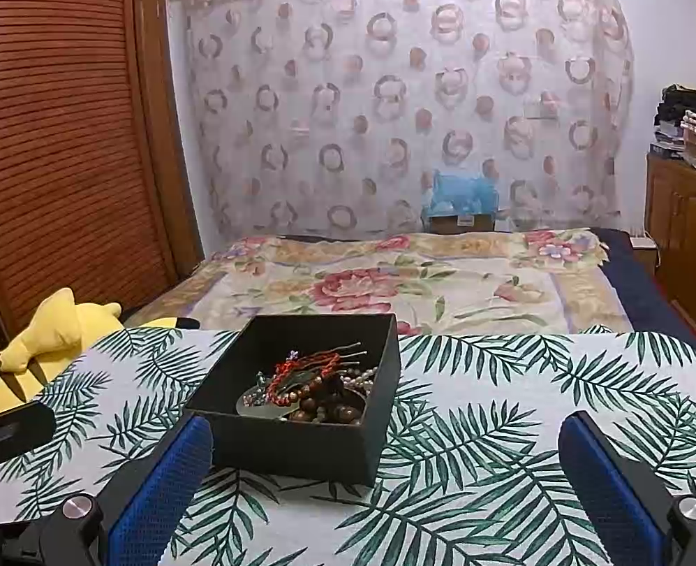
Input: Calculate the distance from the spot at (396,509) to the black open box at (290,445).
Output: roughly 7.7 cm
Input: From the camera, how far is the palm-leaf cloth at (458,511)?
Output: Looks like 22.5 cm.
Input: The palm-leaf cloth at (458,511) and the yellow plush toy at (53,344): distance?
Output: Roughly 74.9 cm.
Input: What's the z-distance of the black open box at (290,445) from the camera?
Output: The camera is 25.3 cm from the black open box at (290,445).
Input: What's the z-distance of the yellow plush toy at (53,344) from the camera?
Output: About 65.5 cm from the camera.
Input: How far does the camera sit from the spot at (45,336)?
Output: The spot at (45,336) sits about 65.0 cm away.
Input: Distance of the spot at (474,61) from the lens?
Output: Somewhere near 180.7 cm.
